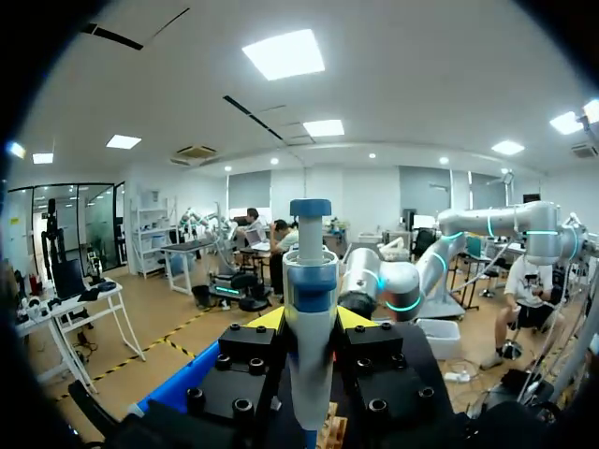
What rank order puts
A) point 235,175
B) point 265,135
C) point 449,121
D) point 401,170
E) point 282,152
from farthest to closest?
point 235,175 → point 401,170 → point 282,152 → point 265,135 → point 449,121

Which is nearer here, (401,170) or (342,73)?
(342,73)

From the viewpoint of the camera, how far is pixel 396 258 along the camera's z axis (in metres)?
1.882

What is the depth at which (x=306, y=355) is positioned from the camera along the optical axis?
0.274ft

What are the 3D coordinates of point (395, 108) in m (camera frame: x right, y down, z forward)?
(1.161, -1.667, 2.095)

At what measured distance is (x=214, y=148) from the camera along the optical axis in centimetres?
351.0

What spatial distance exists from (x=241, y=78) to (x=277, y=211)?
437.1cm

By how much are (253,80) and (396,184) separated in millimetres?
4591

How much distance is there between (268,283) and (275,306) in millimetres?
797

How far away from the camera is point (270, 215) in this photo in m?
5.669

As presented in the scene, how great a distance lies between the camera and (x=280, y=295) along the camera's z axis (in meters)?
2.838

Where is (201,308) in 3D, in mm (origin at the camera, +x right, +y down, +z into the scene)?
(-1471, 1032, 2312)

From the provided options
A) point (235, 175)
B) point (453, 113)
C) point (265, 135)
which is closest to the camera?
point (453, 113)

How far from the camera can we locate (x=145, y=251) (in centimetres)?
313.4

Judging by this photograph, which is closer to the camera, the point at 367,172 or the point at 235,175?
the point at 367,172

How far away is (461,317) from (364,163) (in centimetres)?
436.4

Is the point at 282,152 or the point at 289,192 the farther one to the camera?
the point at 289,192

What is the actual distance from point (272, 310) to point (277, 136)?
9.522 ft

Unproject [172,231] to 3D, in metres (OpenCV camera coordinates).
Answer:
(-3.518, -0.047, 4.277)

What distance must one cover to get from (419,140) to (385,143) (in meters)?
0.713

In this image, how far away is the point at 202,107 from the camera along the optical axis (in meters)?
1.841

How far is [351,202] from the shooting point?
5.283 metres

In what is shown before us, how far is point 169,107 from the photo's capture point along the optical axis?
1585 mm
